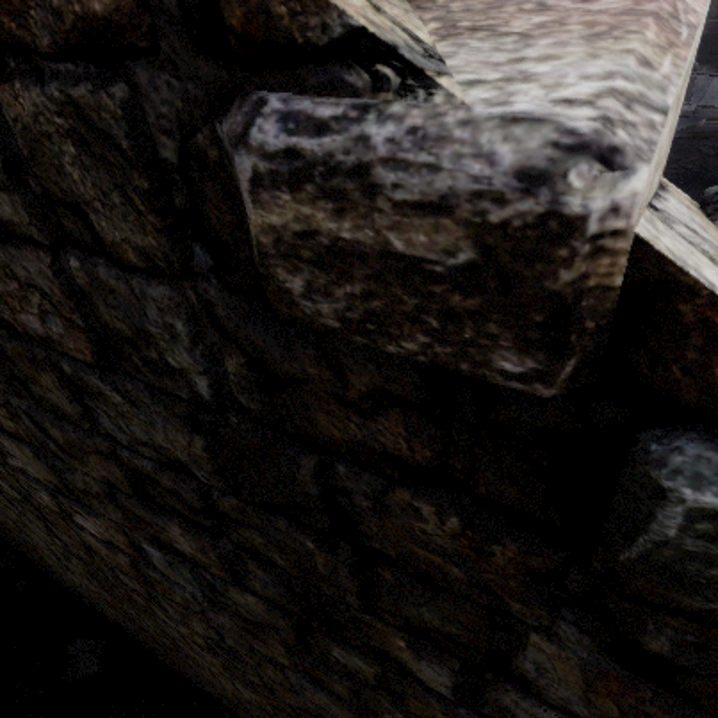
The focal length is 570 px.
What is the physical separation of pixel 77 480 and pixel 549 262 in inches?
111

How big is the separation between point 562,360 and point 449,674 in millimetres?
1708

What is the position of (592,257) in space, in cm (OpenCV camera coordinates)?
(30, -13, 74)

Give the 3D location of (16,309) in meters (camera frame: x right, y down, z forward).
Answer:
(-1.13, -0.17, 1.87)

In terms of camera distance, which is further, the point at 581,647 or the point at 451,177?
the point at 581,647

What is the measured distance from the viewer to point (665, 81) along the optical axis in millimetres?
785

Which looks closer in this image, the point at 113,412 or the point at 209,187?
the point at 209,187

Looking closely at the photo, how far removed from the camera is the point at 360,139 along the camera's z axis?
788 millimetres

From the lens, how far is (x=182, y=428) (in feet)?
6.04

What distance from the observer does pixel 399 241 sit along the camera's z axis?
0.86 m

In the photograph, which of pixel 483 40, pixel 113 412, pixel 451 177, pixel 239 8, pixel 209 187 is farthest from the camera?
pixel 113 412

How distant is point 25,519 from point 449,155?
541 centimetres

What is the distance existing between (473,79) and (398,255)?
0.87ft

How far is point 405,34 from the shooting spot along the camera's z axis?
33.2 inches

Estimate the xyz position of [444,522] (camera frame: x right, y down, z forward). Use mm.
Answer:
(214, 411, 1433)

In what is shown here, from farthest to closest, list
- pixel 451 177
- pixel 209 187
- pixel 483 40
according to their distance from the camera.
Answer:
pixel 209 187
pixel 483 40
pixel 451 177

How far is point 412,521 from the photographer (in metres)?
1.51

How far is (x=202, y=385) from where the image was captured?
159cm

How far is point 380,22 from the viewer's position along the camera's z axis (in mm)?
810

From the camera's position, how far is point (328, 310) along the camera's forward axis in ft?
3.41

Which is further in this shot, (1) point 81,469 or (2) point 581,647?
(1) point 81,469

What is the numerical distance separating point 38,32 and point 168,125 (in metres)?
0.29

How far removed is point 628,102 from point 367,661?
2.46 m
